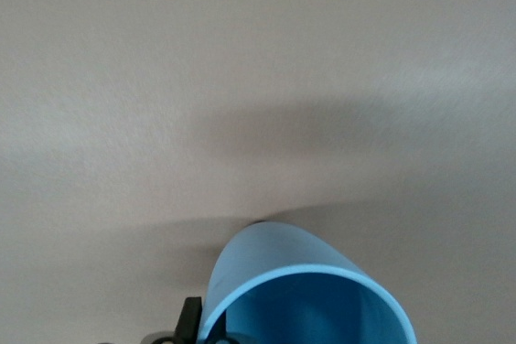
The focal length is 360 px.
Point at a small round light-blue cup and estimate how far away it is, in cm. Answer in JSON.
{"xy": [287, 290], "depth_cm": 22.6}
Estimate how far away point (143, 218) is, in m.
0.219
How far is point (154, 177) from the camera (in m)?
0.214
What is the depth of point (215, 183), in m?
0.215
